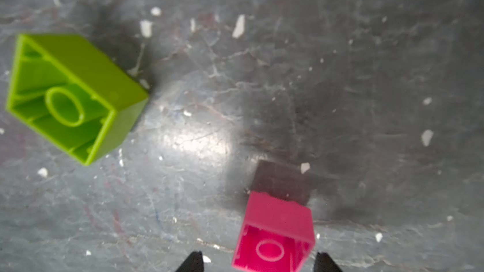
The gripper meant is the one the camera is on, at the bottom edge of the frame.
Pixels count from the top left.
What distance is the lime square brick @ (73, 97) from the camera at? 67 millimeters
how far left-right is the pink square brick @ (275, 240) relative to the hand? right: 6 millimeters
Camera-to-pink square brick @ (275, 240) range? 93 millimeters
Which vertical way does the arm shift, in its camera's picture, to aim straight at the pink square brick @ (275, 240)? up
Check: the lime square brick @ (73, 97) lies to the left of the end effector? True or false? true
